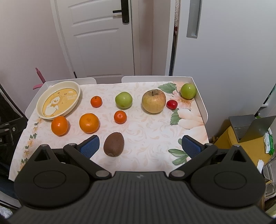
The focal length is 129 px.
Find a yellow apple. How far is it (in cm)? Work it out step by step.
Pixel: (153, 101)
Edge pixels: (141, 101), (166, 101)
Span in pixels = 166 - 141 = 25 px
Physical span: about 7.0 cm
Distance from the camera = focal length * physical span / span in pixels = 129 * 7.0 / 25 = 36.1 cm
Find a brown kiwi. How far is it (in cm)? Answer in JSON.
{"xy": [114, 144], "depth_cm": 29.2}
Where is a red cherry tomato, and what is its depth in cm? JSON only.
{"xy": [171, 104], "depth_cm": 39.4}
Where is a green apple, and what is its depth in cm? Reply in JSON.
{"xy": [123, 100], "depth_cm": 38.3}
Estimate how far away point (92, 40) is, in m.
1.158
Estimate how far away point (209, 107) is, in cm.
71.0
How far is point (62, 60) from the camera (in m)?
1.239
